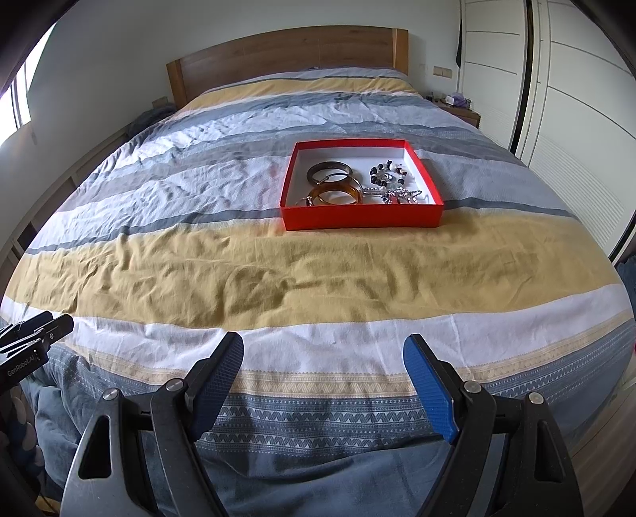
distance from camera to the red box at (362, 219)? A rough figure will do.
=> 29cm
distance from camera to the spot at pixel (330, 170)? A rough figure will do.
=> 40cm
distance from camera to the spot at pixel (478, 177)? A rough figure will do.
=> 37cm
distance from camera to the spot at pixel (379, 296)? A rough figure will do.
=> 24cm
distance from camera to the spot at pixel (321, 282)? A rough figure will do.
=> 25cm
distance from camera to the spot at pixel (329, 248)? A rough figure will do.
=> 27cm
